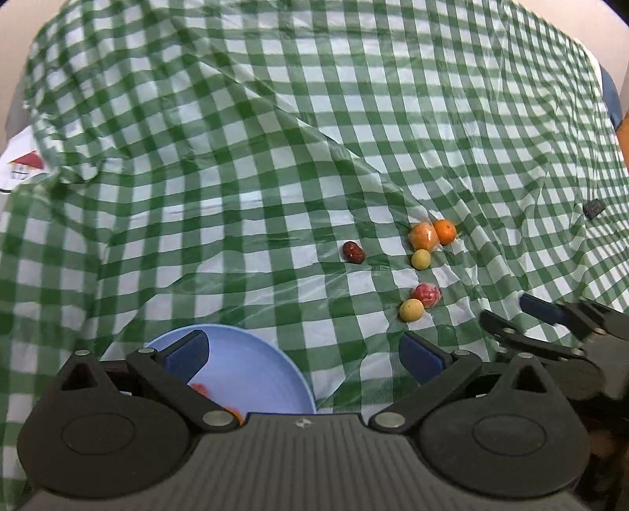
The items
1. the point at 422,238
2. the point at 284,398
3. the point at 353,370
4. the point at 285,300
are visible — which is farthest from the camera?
the point at 422,238

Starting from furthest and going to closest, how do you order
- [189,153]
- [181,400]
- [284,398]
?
[189,153] → [284,398] → [181,400]

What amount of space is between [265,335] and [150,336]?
129 mm

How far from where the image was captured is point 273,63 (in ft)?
1.257

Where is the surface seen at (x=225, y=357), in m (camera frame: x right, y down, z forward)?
(-0.079, 0.093, 0.271)

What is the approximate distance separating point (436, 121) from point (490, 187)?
0.524 ft

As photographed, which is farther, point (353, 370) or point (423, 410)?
point (353, 370)

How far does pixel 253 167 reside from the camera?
426mm

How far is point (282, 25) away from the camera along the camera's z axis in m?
0.368

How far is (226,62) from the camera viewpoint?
1.157 feet

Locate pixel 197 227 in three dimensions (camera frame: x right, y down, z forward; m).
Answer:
(-0.153, -0.049, 0.393)

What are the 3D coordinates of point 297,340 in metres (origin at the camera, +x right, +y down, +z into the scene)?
(-0.009, 0.081, 0.297)

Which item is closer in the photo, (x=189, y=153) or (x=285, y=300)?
(x=285, y=300)

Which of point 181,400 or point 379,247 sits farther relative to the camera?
point 379,247

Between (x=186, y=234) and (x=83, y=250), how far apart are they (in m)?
0.151

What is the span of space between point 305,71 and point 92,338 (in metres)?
0.493

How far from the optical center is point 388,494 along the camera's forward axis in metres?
0.037

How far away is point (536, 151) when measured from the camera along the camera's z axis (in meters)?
0.430

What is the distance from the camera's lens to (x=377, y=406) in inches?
9.88

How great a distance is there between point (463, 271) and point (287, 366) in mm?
261

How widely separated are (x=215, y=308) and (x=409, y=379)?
22.2cm

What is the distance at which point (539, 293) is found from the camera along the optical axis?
1.077ft

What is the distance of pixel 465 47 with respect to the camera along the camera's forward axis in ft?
1.394
